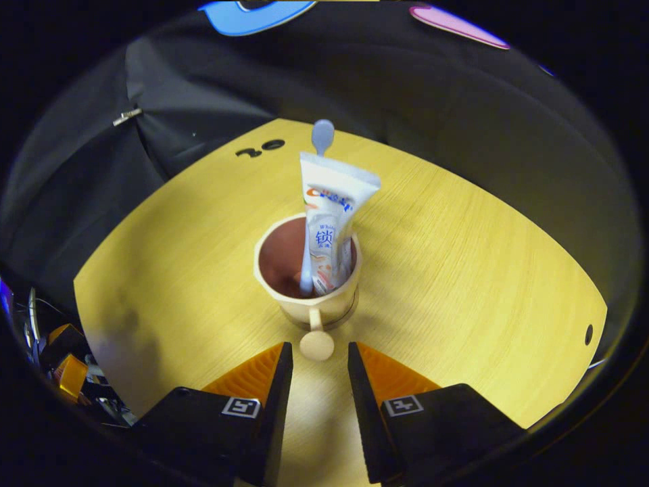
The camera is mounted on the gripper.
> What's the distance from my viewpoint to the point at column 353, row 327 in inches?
8.9
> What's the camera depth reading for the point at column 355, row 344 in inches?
5.3
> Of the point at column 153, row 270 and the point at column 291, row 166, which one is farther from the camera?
point at column 291, row 166
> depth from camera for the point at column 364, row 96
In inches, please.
11.8
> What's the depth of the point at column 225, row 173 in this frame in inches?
16.5
